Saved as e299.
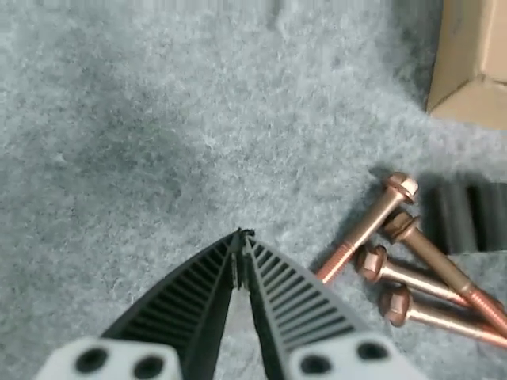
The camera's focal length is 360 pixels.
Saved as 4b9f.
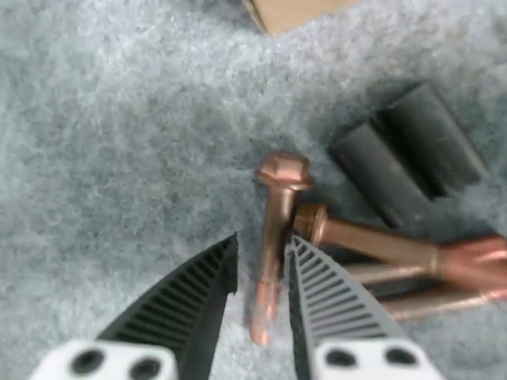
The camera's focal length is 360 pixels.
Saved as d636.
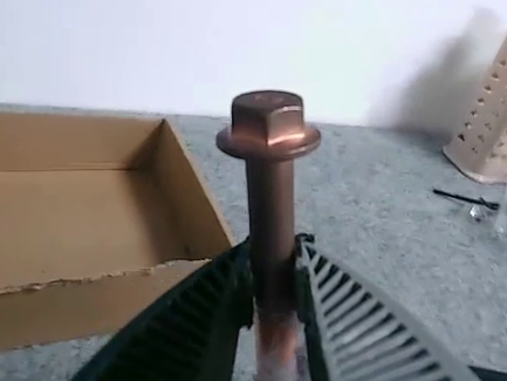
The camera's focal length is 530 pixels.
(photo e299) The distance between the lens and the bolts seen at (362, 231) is 19 centimetres.
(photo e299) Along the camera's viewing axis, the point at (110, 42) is 22 centimetres out.
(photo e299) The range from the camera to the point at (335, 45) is 21 centimetres.
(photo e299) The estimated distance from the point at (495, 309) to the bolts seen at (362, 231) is 7 centimetres.
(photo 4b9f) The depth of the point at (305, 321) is 9 centimetres.
